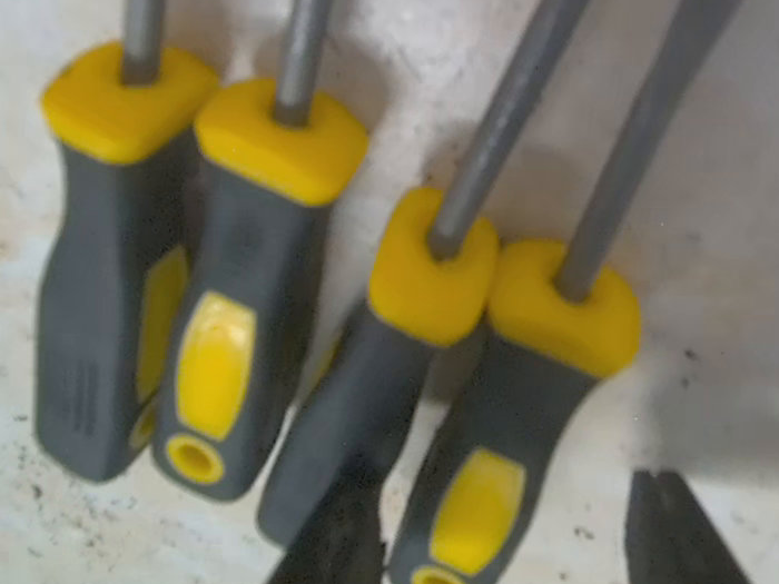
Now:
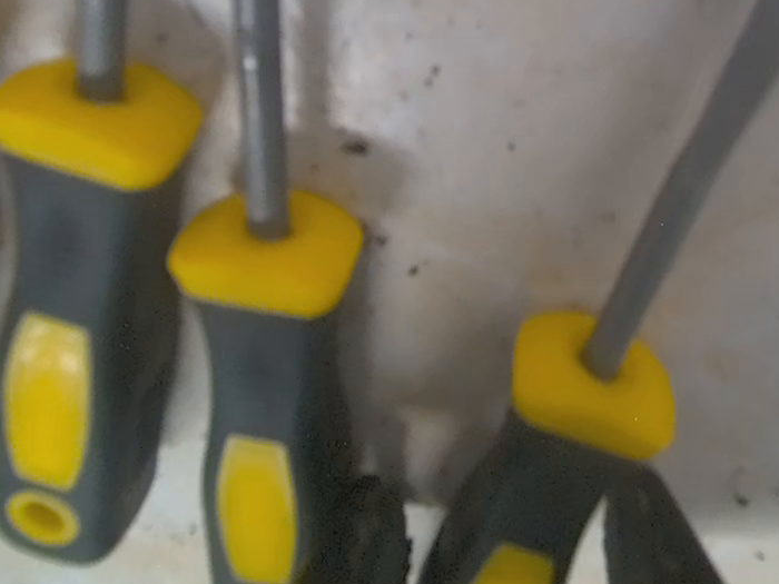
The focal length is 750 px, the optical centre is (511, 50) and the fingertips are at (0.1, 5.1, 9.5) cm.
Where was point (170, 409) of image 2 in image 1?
[305, 377]
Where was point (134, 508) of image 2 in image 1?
[266, 458]
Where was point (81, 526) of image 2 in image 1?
[226, 470]
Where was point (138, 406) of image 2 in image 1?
[289, 377]
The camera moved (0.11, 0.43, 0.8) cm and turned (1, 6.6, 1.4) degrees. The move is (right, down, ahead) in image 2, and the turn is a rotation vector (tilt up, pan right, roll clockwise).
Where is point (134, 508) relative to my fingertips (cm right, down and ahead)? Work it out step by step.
In image 1: (266, 458)
Lens distortion: small
Without the rotation = (266, 458) rotated by (-1, -6.6, -1.4) degrees = (174, 502)
Disparity in x = 174 - 134 = 40 px
Pixels from centre = 174 - 511 = -337 px
Depth = (focal length * move right - pixels from centre * move ahead) / disparity = (750 * 0.11 - (-337) * 0.8) / 40 = (82.5 - (-269.6)) / 40 = 352.1 / 40 = 8.8 cm
Right of the camera: about -4.4 cm
Down from the camera: about 5.0 cm
Offset = (right, down, depth) - fingertips = (-4.4, 5.0, 8.8) - (0.1, 5.1, 9.5) = (-4.5, -0.1, -0.7) cm
If I closed now, would that point be between the fingertips? maybe
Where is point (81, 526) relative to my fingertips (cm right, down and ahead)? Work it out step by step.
In image 1: (226, 470)
Lens distortion: small
Without the rotation = (226, 470) rotated by (-1, -6.6, -1.4) degrees = (130, 518)
Disparity in x = 130 - 81 = 49 px
Pixels from centre = 130 - 511 = -381 px
Depth = (focal length * move right - pixels from centre * move ahead) / disparity = (750 * 0.11 - (-381) * 0.8) / 49 = (82.5 - (-304.8)) / 49 = 387.3 / 49 = 7.9 cm
Right of the camera: about -4.5 cm
Down from the camera: about 4.7 cm
Offset = (right, down, depth) - fingertips = (-4.5, 4.7, 7.9) - (0.1, 5.1, 9.5) = (-4.6, -0.4, -1.6) cm
If I closed now, would that point be between the fingertips? maybe
